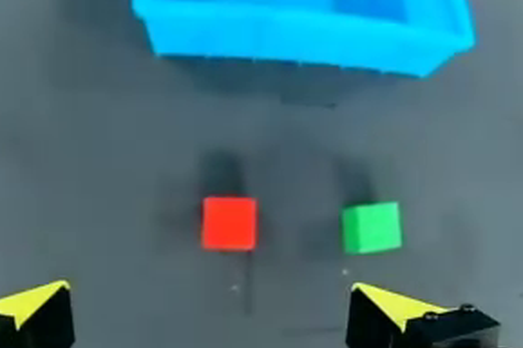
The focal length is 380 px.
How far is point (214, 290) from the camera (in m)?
0.244
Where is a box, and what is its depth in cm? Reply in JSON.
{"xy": [301, 40], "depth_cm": 24.1}
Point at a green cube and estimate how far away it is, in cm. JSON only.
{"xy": [373, 227], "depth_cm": 22.6}
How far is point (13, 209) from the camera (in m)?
0.250
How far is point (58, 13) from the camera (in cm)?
28.5
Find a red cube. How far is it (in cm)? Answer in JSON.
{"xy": [227, 223], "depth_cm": 22.5}
